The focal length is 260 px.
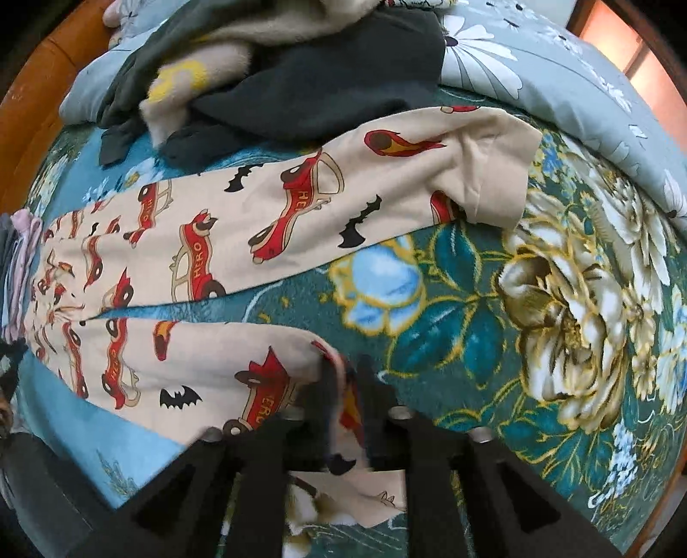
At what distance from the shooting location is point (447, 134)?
14.5 cm

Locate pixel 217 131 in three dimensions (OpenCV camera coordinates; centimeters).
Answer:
(-11.9, -15.6, 19.7)

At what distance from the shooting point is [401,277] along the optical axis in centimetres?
18.3

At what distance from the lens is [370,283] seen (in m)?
0.184

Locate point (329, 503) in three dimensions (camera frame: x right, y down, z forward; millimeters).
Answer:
(-10, 157, 153)

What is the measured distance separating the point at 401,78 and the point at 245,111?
156mm

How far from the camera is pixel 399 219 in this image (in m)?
0.185

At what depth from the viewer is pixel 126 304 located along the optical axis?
19.6 centimetres

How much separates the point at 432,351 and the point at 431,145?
0.141 m

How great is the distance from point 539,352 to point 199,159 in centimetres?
34.9

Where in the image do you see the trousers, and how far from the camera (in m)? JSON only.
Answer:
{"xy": [185, 258], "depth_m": 0.196}

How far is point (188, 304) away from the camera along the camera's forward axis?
7.63 inches

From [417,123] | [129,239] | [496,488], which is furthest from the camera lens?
[129,239]

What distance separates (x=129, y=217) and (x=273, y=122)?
0.654ft

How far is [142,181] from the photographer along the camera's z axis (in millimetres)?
235

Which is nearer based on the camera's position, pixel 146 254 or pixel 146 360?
pixel 146 360

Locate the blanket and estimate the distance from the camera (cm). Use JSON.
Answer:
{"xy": [494, 322], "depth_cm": 16.9}

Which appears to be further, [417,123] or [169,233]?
[169,233]

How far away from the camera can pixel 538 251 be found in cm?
17.6
